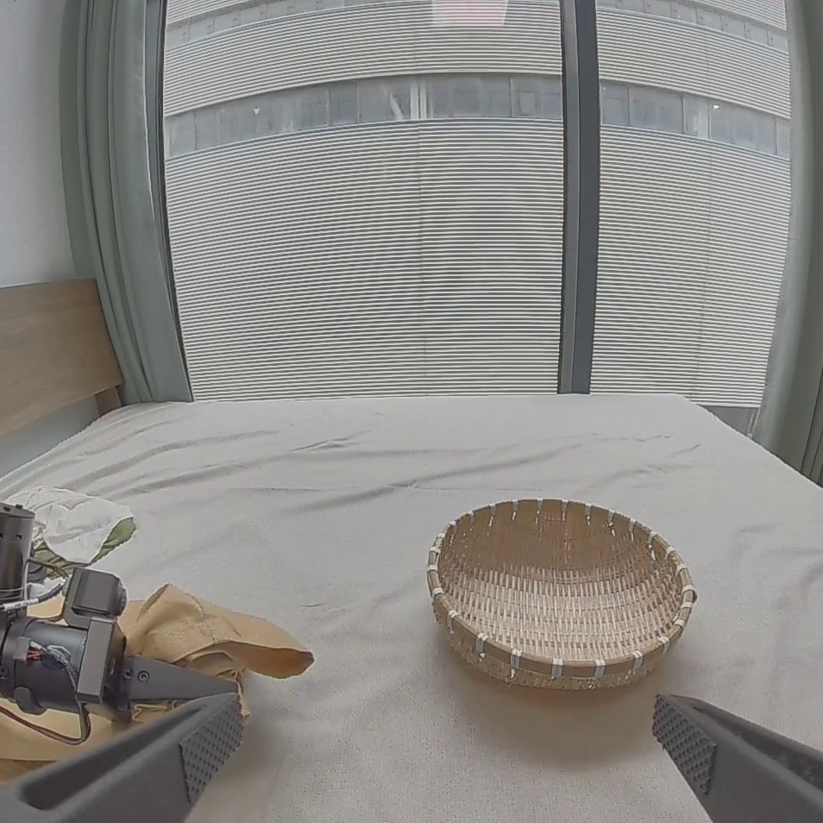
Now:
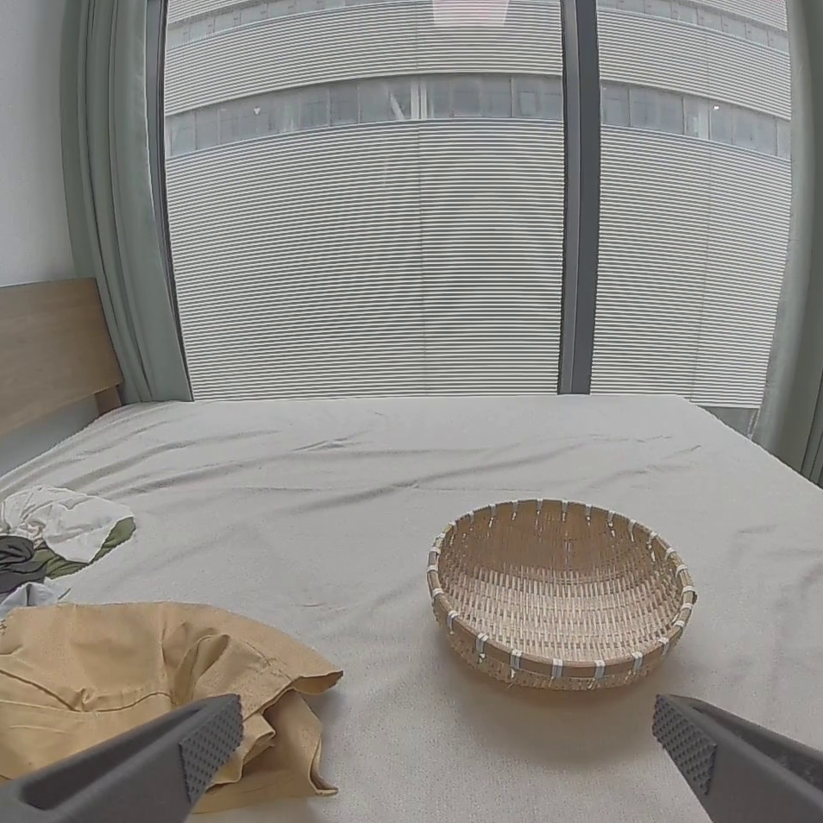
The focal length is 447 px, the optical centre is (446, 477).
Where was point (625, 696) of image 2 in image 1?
[625, 696]
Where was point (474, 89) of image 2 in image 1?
[473, 89]
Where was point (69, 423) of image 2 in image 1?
[70, 423]
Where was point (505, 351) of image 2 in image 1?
[504, 351]
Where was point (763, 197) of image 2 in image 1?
[763, 197]
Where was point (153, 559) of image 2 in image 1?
[153, 559]
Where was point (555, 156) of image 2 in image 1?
[555, 156]
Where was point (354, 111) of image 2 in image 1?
[354, 111]
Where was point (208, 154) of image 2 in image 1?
[208, 154]
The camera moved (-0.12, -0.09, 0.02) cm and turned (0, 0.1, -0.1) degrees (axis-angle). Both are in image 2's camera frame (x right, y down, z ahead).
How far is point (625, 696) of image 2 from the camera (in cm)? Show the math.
Match in image 1: (625, 696)
Lens distortion: too large to triangulate
Depth by eye ≈ 36.7 cm
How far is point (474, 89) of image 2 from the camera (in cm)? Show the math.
Match in image 1: (473, 89)
Lens distortion: too large to triangulate
Depth by eye ≈ 114.3 cm
